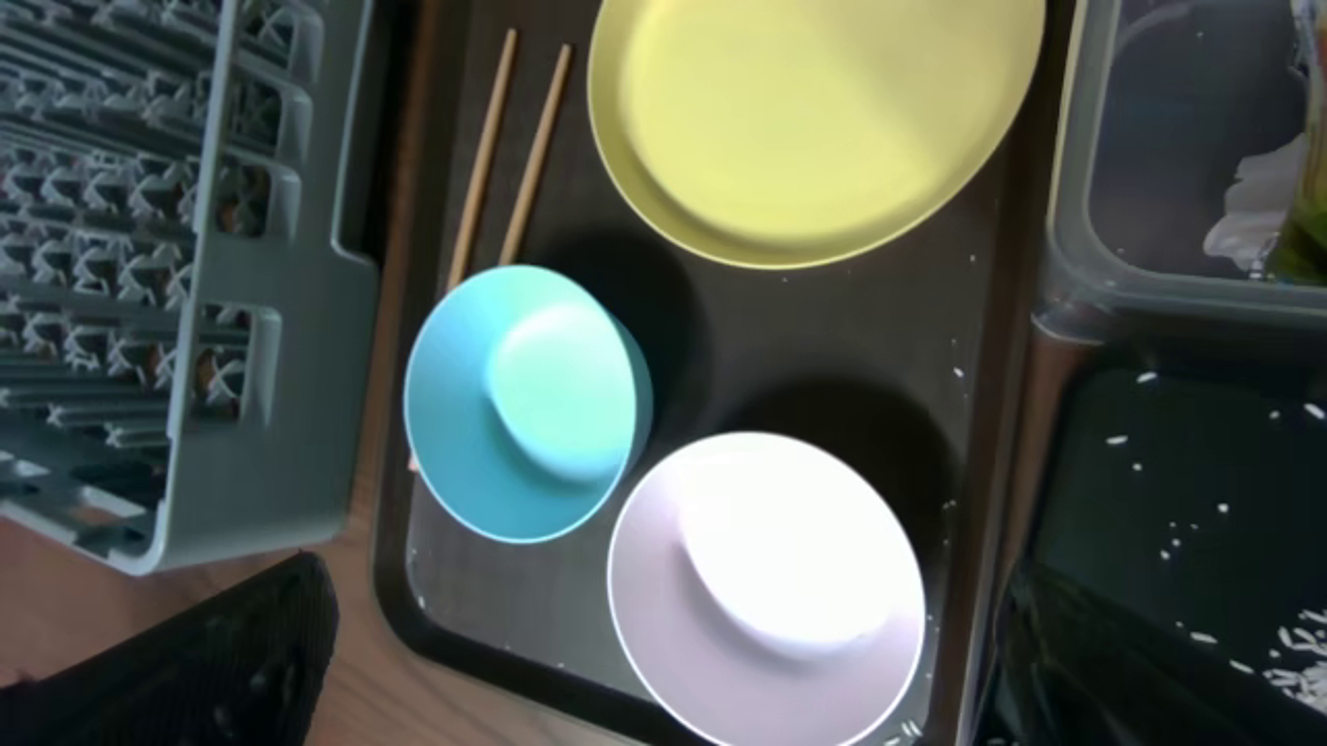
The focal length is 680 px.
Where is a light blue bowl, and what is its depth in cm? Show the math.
Position in the image: (527, 376)
Edges: (431, 315), (610, 494)
Span in pixels = √((610 - 431)² + (494 - 315)²) = 253 px
Real span ≈ 11.6 cm
Depth = focal length · real span / span in pixels = 680 · 11.6 / 253 = 31.2 cm
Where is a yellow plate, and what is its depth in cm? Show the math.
Position in the image: (799, 117)
Edges: (596, 134), (1002, 134)
Span in pixels = 1002 - 596 = 406 px
Real span ≈ 16.9 cm
Depth = focal length · real span / span in pixels = 680 · 16.9 / 406 = 28.3 cm
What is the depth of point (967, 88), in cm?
26.1
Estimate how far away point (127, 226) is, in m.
0.45
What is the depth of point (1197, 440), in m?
0.23
